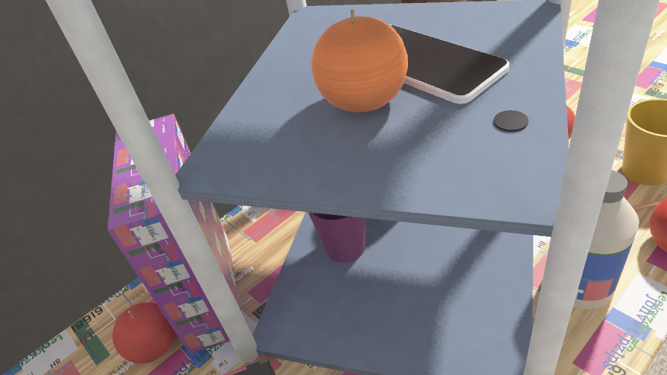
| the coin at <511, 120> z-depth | 38.1 centimeters |
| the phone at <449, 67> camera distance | 43.7 centimeters |
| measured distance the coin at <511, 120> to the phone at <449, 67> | 8.3 centimeters |
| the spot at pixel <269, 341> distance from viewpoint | 54.6 centimeters |
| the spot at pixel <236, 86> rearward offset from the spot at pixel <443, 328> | 43.0 centimeters |
